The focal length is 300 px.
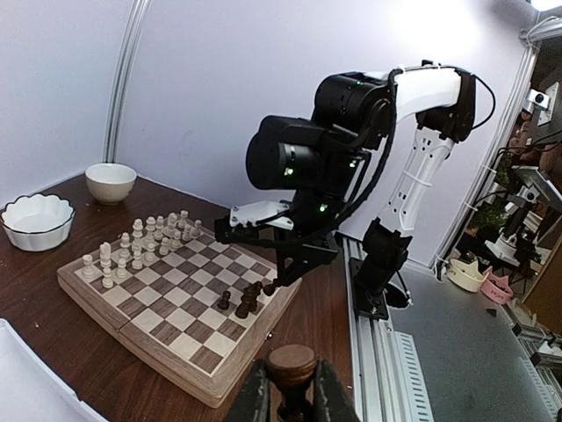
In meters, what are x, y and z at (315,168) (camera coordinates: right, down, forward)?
(0.025, -0.050, 0.281)

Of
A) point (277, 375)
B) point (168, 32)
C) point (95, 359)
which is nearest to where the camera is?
point (277, 375)

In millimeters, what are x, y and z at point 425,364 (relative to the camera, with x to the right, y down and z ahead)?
(231, 245, 426)

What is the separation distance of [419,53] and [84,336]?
84.6 cm

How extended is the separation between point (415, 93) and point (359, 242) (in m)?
0.53

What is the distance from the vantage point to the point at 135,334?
0.30 metres

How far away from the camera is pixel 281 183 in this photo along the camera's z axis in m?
0.27

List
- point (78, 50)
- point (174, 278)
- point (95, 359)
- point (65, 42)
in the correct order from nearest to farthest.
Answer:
point (95, 359) → point (174, 278) → point (65, 42) → point (78, 50)

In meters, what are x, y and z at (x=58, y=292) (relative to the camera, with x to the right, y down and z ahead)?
(-0.324, 0.101, 0.319)

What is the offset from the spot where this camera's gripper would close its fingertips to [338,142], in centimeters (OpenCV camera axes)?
(4.6, -12.8, 18.5)

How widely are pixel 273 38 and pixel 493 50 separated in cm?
57.2

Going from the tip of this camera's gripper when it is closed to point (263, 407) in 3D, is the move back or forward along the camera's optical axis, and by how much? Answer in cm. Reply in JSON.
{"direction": "back", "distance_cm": 2.5}

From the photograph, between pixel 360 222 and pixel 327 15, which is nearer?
pixel 327 15

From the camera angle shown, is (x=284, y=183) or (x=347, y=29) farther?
(x=347, y=29)

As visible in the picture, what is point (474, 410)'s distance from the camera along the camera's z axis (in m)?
0.34

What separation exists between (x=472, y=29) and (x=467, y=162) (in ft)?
1.17

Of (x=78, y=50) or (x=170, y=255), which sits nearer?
(x=170, y=255)

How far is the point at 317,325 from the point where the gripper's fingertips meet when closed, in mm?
383

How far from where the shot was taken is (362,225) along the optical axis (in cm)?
78.8

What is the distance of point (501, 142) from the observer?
2.025ft

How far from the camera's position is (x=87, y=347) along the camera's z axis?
273mm

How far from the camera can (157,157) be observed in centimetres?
77.2

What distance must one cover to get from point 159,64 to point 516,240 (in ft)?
4.96

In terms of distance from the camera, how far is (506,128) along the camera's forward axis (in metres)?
0.60

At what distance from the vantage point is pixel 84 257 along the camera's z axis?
1.083ft

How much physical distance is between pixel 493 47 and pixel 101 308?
0.97 metres

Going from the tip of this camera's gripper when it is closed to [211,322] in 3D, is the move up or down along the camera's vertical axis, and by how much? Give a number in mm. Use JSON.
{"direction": "down", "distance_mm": 79}
